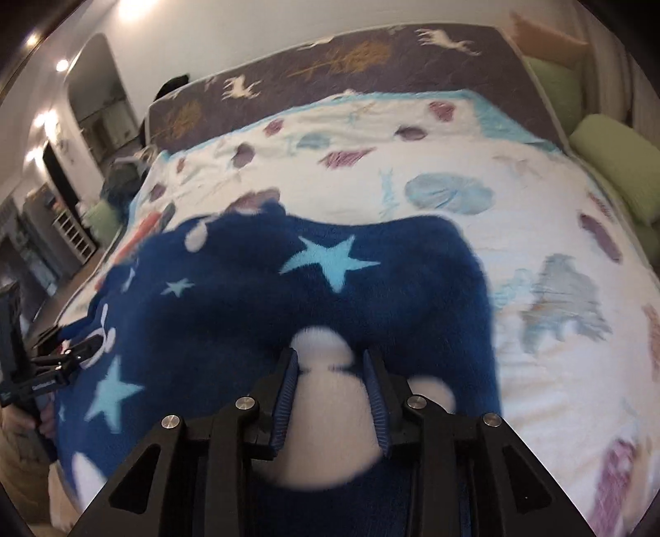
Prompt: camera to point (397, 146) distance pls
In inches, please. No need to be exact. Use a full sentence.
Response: From the viewpoint of this photo, point (397, 146) is 16 in away.

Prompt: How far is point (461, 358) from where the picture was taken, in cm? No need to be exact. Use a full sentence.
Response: Looking through the camera, point (461, 358) is about 10 cm away.

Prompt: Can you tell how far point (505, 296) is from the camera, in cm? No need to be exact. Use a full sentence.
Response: Looking through the camera, point (505, 296) is about 15 cm away.

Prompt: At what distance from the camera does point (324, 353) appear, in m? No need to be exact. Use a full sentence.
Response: The estimated depth of point (324, 353) from the camera is 0.11 m.

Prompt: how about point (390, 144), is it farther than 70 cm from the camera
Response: No.

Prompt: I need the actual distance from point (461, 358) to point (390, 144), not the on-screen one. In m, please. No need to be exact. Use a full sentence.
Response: distance from point (461, 358) to point (390, 144) is roughly 0.44 m

